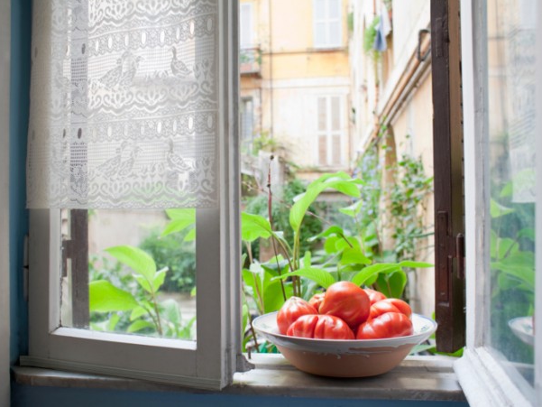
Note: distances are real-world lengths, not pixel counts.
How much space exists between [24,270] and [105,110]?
40cm

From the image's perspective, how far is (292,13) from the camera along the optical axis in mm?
8971

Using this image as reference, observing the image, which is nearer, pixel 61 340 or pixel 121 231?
pixel 61 340

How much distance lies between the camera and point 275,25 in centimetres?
881

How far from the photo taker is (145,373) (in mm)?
877

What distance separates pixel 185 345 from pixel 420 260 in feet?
7.32

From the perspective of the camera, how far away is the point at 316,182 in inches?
49.5

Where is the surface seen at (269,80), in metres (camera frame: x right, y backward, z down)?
(-0.03, -8.73, -2.32)

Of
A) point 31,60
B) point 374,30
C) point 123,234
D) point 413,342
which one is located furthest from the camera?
point 374,30

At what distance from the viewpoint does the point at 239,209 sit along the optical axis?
88 cm

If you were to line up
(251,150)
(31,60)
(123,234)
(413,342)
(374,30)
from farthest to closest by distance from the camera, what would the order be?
(251,150)
(374,30)
(123,234)
(31,60)
(413,342)

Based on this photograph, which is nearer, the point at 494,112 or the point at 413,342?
the point at 494,112

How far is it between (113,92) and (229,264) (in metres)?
0.39

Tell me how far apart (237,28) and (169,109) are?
209 millimetres

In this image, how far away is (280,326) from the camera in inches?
36.2

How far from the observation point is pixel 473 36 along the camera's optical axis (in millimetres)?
810

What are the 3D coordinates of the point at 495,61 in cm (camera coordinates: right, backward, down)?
(34, -70, -21)

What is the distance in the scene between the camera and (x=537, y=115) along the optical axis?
45 cm

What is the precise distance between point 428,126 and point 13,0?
2.10 m

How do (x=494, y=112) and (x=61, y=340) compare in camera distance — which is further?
(x=61, y=340)

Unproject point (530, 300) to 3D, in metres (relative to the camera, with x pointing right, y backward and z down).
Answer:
(0.30, -0.54, 0.11)

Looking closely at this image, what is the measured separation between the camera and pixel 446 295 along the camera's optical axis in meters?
0.90

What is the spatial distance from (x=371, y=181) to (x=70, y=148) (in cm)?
303
